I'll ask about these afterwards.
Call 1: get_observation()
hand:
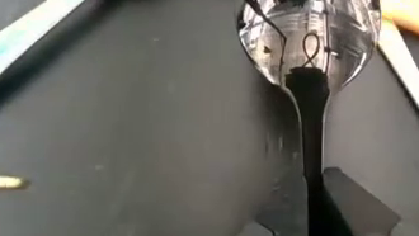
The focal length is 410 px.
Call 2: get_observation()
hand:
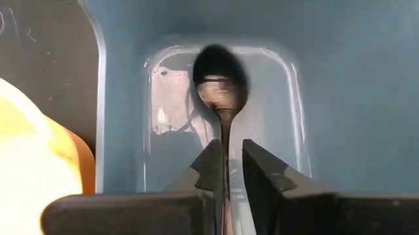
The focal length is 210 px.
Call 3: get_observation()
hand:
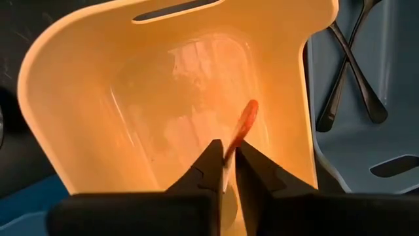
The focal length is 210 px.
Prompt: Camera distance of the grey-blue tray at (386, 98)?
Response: approx. 21.4cm

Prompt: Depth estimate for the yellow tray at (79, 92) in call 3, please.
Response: approx. 11.1cm

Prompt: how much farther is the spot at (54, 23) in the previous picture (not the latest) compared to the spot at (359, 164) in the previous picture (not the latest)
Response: approx. 2.6cm

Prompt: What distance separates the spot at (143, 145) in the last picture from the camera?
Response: approx. 16.9cm

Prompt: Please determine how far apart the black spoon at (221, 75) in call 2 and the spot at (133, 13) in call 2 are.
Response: approx. 5.8cm

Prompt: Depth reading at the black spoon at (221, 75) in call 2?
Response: approx. 13.0cm

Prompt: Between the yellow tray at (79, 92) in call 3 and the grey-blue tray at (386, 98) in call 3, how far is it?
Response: approx. 27.0cm

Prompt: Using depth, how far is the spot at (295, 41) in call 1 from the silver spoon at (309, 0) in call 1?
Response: approx. 1.1cm

